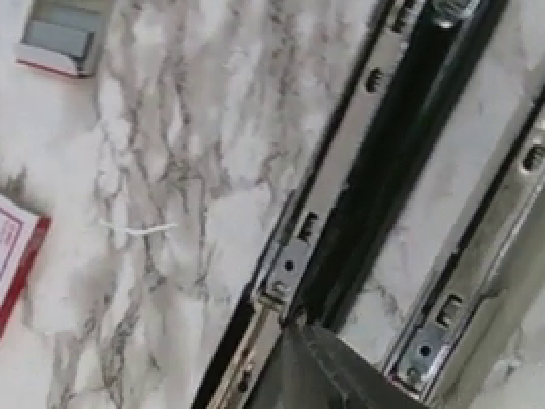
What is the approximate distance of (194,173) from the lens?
0.37 metres

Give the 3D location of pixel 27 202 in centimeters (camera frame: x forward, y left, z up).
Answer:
(40.3, 11.5, 0.1)

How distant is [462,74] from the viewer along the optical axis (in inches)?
12.72

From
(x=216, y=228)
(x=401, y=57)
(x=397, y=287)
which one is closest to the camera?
(x=401, y=57)

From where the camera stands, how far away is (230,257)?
0.36 metres

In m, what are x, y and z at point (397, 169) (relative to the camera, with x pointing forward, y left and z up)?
(0.323, -0.043, 0.012)

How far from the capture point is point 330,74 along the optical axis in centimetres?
34.8

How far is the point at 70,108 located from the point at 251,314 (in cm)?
14.0

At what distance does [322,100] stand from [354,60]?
0.02 metres

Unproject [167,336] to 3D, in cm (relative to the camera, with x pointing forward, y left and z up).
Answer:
(36.5, 4.5, -5.5)

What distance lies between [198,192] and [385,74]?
98mm

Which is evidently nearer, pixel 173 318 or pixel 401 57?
pixel 401 57

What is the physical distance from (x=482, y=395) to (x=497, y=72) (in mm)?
113

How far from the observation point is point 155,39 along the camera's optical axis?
0.38m

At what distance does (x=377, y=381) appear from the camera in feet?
0.39

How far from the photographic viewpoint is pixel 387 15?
0.31 metres

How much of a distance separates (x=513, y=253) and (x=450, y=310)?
2.7 cm

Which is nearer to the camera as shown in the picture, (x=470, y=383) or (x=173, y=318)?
(x=470, y=383)

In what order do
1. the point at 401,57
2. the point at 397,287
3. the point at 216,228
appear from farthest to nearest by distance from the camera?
the point at 216,228, the point at 397,287, the point at 401,57

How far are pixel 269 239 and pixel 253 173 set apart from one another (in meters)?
0.04

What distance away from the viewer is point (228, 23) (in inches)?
14.51

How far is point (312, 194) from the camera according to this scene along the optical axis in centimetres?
31.8
